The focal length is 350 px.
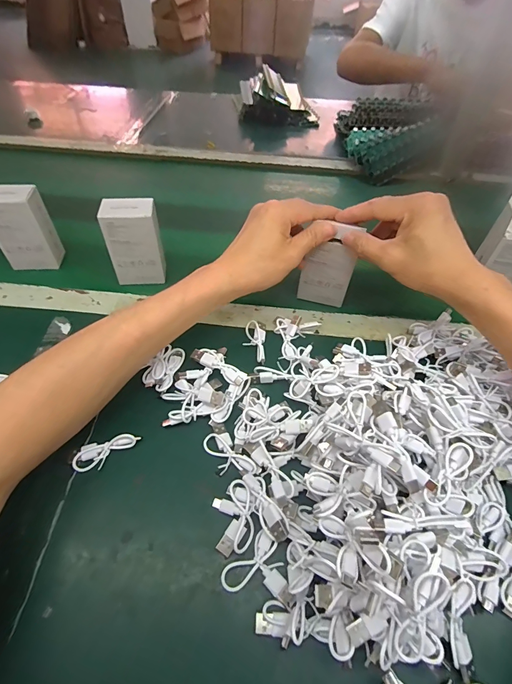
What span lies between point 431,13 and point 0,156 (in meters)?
1.095

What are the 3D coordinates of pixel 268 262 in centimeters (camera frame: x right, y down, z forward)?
(1.2, -8.1, 35.8)

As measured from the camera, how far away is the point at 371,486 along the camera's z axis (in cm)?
24.8

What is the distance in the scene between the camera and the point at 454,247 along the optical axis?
31.6cm

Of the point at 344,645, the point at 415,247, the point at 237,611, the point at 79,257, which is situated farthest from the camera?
the point at 79,257

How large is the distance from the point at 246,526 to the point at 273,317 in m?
0.241

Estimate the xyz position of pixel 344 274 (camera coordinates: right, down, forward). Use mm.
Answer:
(109, -83, 431)

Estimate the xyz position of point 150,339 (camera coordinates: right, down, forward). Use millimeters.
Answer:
(-92, -2, 308)

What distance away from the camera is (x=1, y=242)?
1.544ft

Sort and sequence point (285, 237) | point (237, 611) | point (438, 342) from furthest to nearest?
point (438, 342) → point (285, 237) → point (237, 611)

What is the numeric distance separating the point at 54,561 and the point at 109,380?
0.145 meters

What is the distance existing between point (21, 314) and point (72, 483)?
237mm

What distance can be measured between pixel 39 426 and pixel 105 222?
0.258 metres

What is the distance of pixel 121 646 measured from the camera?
9.81 inches

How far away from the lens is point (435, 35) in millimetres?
926

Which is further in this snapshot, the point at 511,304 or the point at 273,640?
the point at 511,304

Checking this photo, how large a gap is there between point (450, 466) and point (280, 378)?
172 mm

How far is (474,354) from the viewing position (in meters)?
0.397

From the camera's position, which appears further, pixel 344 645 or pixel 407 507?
pixel 407 507

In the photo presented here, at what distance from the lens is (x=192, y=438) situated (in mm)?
339

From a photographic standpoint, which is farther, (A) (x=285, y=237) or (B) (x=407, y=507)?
(A) (x=285, y=237)

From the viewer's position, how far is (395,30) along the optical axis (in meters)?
0.893

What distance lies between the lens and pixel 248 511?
0.295 meters
